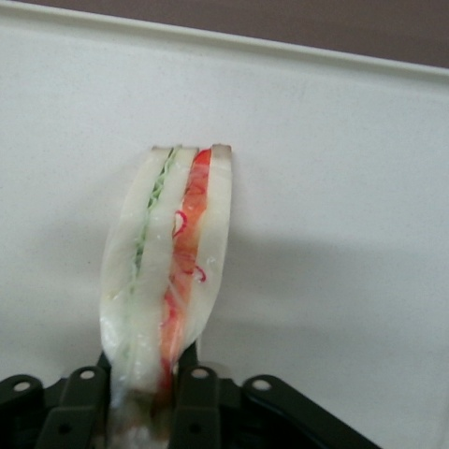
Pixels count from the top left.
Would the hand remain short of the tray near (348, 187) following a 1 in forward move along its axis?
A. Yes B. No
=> A
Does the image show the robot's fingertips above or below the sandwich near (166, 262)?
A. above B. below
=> B
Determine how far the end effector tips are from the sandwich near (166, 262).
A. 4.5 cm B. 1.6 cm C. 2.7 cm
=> A
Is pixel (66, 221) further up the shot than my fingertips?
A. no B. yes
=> B
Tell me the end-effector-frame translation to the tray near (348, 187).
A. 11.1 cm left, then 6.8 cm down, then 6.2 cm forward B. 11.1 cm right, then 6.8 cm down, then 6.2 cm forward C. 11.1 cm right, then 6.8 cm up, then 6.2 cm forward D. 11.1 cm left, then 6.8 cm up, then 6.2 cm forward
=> C
